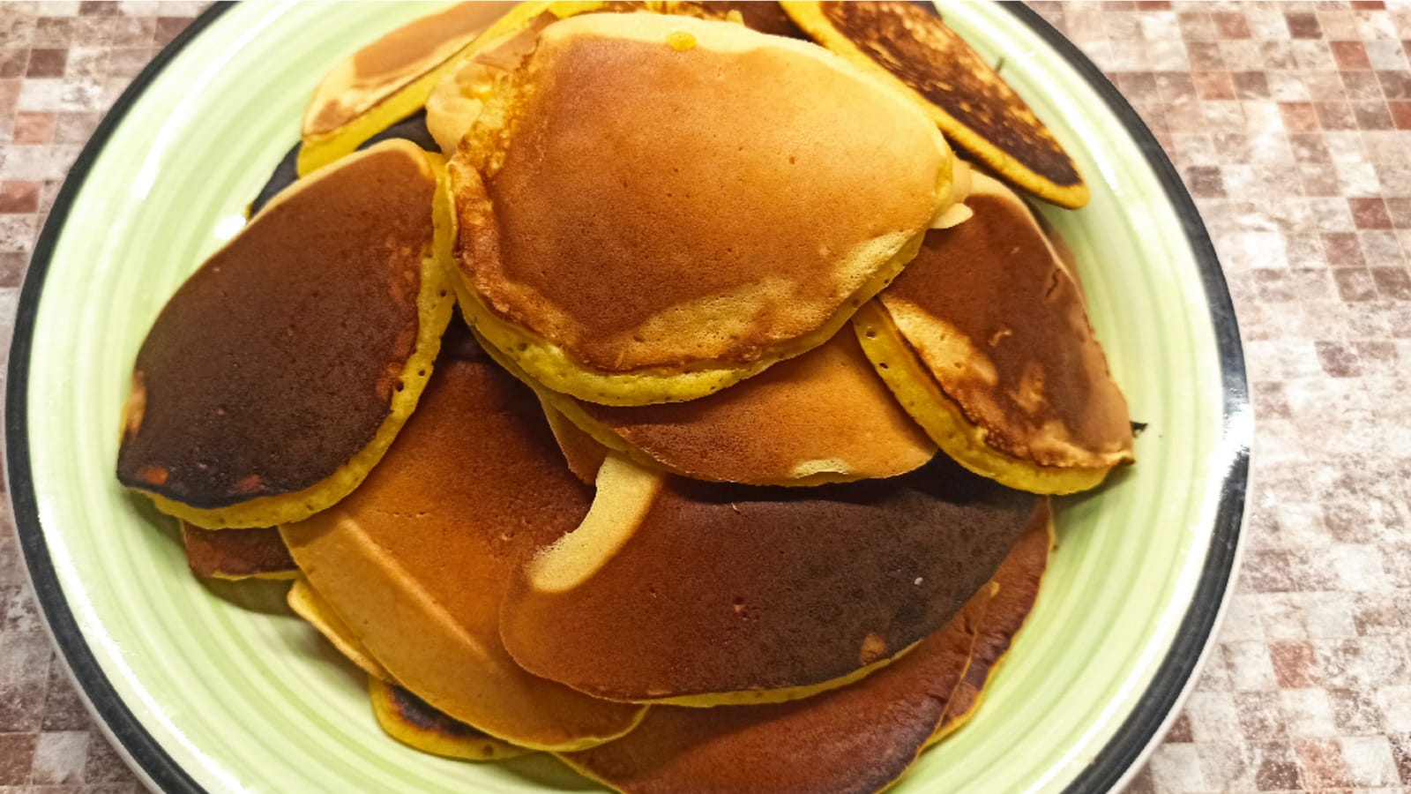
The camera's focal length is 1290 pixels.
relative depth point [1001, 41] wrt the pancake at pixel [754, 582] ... 78 mm
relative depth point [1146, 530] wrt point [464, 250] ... 40 mm
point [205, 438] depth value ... 273 mm
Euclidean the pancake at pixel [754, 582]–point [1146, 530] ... 99 mm
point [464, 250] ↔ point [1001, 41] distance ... 166 mm
